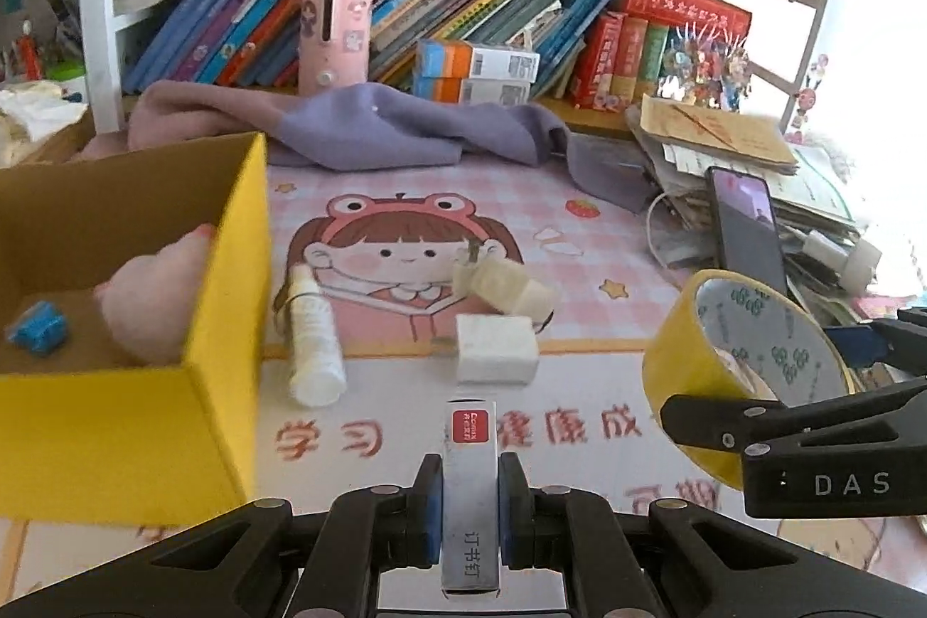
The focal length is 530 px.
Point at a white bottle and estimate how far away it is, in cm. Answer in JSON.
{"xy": [318, 381], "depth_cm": 28.3}
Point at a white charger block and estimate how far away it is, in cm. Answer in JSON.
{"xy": [495, 345], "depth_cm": 32.1}
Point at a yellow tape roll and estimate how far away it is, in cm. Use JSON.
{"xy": [732, 339], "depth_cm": 23.6}
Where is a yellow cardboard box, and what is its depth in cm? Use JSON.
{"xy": [81, 432], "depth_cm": 16.3}
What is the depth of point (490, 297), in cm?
35.0
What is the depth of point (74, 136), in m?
0.496
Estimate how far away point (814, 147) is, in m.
0.600
